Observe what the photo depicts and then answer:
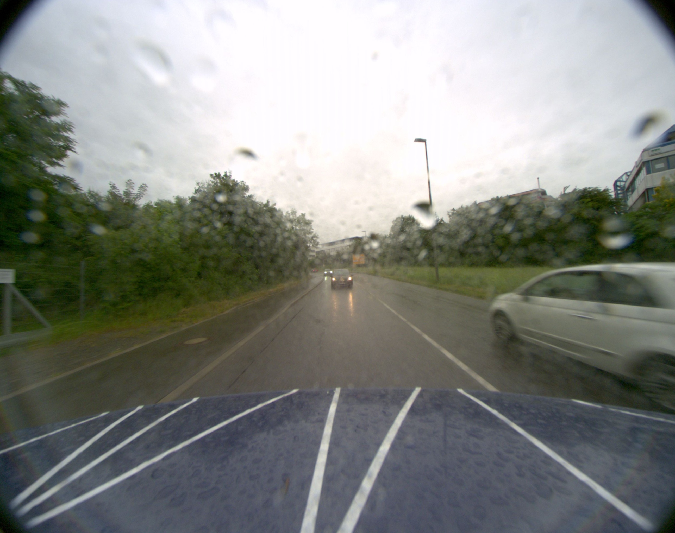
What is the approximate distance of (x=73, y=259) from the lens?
11437 millimetres

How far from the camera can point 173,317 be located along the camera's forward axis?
7.96m

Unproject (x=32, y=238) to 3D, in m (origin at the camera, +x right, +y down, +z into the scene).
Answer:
(-12.78, -1.26, 9.87)

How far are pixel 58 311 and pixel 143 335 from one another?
5227 millimetres

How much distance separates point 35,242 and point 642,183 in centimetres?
5420

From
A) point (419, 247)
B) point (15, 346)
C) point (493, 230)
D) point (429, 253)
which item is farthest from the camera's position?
point (419, 247)

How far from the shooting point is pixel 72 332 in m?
6.22

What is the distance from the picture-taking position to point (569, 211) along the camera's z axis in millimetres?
26325

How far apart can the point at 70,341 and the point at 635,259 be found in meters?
38.9

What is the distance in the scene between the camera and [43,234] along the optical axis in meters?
10.1

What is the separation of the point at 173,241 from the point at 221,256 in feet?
9.11

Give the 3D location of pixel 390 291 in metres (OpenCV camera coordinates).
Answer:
(3.44, 1.48, 15.79)

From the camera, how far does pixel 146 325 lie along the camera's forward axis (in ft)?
23.8

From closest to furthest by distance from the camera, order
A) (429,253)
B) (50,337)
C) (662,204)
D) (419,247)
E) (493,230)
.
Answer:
1. (50,337)
2. (662,204)
3. (493,230)
4. (429,253)
5. (419,247)

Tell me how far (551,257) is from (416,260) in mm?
29069

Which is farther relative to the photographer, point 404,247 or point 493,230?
point 404,247

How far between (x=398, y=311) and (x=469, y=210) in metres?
33.0

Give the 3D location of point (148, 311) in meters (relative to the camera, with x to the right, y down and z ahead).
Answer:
(-6.37, 1.43, 7.92)

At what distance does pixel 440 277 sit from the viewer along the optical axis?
16606 mm

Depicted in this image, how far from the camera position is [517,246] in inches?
1160

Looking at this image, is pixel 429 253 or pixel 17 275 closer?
pixel 17 275

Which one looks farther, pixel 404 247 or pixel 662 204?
pixel 404 247

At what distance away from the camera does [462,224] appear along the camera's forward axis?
3756cm
